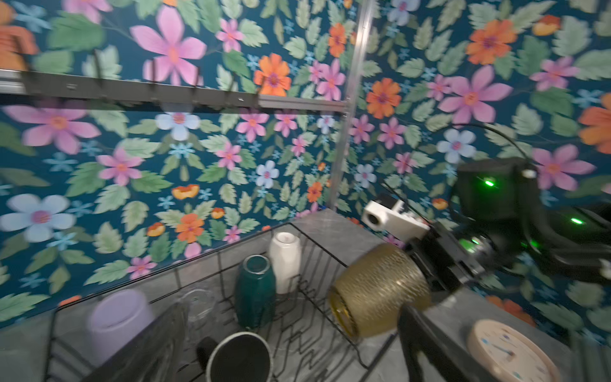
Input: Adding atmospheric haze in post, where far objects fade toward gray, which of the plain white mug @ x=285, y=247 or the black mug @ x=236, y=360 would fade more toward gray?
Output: the plain white mug
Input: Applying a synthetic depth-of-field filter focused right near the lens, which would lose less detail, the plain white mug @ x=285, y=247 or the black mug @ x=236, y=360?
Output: the black mug
